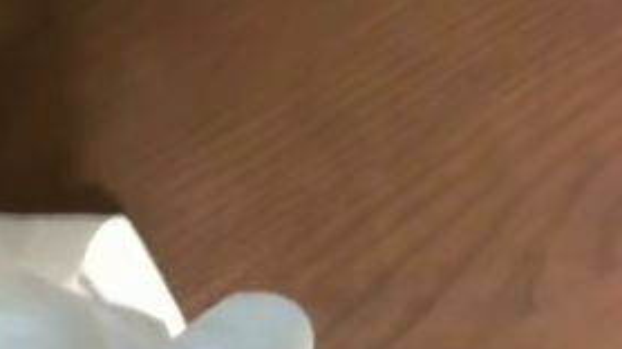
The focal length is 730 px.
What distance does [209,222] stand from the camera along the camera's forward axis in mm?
238

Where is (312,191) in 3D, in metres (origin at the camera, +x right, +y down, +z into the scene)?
(-0.001, 0.006, 0.251)

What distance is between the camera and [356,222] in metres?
0.256

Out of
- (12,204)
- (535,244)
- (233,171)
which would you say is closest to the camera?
(12,204)

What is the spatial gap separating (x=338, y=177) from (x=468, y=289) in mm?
61

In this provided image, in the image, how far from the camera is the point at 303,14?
0.836 ft

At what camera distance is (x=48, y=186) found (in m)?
0.220

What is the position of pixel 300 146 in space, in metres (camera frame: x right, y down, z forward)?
(-0.004, -0.009, 0.251)

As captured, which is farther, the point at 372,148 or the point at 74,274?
the point at 372,148

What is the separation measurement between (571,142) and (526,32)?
0.042 meters

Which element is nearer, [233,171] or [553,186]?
[233,171]

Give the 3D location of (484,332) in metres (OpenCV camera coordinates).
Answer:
(0.059, 0.055, 0.269)

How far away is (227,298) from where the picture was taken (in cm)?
23.7

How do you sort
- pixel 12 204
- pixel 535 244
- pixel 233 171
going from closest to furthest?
1. pixel 12 204
2. pixel 233 171
3. pixel 535 244

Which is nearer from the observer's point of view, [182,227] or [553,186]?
[182,227]

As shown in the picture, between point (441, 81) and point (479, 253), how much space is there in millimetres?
62

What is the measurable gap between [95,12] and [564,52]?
16.9cm

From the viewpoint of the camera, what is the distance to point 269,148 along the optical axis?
0.247m

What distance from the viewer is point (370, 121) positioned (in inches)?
10.25

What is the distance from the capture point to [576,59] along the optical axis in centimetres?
29.0

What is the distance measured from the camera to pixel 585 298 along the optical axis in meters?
0.284

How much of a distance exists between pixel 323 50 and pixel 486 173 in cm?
7.3

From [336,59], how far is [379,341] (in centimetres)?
9.7
